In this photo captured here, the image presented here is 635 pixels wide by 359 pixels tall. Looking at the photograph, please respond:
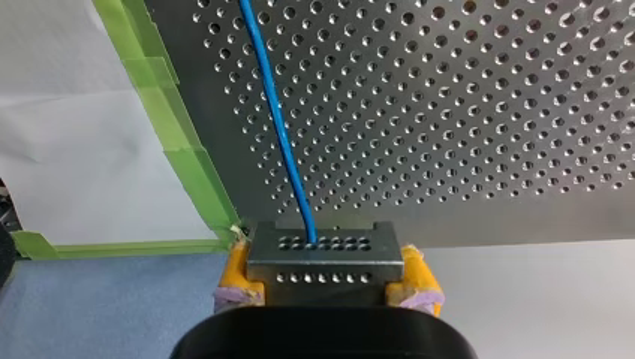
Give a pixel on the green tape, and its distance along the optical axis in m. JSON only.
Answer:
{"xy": [196, 169], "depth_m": 0.439}

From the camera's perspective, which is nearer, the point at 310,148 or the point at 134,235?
the point at 310,148

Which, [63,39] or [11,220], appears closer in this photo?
[63,39]

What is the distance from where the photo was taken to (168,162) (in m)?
0.44

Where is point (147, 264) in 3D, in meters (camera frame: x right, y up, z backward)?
(-0.244, -0.102, -0.642)

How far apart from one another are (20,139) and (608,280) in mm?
666

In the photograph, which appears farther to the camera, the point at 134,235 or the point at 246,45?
the point at 134,235

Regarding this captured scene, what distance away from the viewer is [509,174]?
382 mm

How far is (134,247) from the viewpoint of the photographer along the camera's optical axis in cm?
55.6

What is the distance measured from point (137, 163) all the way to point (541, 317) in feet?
1.76

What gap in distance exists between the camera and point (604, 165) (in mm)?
361

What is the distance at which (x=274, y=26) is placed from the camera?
1.077ft

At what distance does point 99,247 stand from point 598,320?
64.5cm

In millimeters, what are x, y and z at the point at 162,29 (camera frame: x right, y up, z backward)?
(-119, 124, -344)

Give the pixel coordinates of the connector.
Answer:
(322, 252)

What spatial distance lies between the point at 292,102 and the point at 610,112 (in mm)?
238

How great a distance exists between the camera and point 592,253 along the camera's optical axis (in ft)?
1.62

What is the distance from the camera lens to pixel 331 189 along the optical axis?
1.402 feet

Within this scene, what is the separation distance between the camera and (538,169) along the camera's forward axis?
37.4 centimetres
